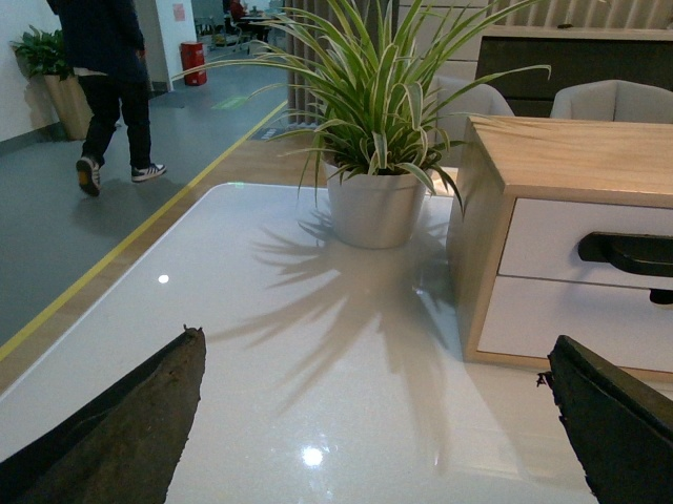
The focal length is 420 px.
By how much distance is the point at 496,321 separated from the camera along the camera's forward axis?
1.417 ft

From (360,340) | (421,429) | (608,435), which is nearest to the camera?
(608,435)

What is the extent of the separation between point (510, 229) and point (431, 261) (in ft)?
0.94

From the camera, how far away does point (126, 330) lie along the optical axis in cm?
52.4

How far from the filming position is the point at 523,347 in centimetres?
44.4

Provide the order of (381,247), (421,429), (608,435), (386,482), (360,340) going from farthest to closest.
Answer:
(381,247)
(360,340)
(421,429)
(386,482)
(608,435)

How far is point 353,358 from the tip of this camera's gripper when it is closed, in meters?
0.40

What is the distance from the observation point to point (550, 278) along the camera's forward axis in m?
0.40

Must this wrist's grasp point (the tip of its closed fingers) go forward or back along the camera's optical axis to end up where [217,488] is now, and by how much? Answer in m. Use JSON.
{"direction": "forward", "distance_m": 0.249}

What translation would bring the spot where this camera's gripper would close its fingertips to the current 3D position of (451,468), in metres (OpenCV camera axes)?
(0.093, 0.166, 0.267)

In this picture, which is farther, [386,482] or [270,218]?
[270,218]

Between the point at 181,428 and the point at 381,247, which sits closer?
the point at 181,428

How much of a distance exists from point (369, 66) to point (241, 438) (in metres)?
0.49

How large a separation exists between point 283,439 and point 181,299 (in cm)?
27.4

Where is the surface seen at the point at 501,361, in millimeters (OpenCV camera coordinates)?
(182, 115, 461)

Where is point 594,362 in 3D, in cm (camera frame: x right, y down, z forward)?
(5.3, 2.2, 8.6)

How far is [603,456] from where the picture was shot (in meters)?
0.08

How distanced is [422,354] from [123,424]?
17.70 inches

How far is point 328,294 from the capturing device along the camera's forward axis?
0.59 meters

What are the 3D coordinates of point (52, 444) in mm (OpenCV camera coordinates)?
(-43, 28, 63)

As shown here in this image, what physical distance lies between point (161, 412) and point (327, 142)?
61.3 centimetres

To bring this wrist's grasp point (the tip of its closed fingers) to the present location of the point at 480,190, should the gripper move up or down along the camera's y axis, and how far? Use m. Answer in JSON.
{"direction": "up", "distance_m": 0.097}

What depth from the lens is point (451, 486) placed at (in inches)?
13.98

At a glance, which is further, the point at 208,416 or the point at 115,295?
the point at 115,295

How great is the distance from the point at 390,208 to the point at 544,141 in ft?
0.76

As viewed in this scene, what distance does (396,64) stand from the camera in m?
0.53

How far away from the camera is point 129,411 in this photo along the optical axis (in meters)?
0.07
